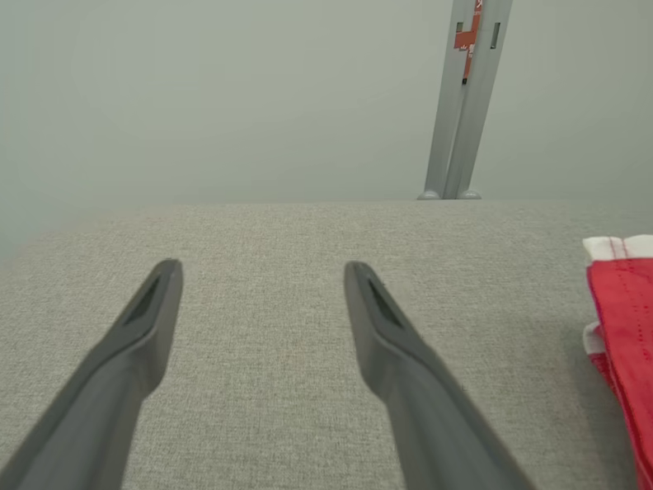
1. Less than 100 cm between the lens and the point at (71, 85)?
yep
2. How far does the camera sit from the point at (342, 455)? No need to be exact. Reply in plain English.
In camera coordinates, the point at (342, 455) has a depth of 19 cm.
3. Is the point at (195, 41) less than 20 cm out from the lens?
nope
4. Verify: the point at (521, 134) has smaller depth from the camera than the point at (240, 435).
nope
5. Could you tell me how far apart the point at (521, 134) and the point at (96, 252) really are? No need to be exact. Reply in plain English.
A string stretched from the point at (521, 134) to the point at (96, 252) would measure 66 cm.
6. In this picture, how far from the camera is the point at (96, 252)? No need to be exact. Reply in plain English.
The point at (96, 252) is at a depth of 34 cm.
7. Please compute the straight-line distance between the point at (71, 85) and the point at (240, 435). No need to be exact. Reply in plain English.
In the real scene, the point at (71, 85) and the point at (240, 435) are separated by 66 cm, point to point.
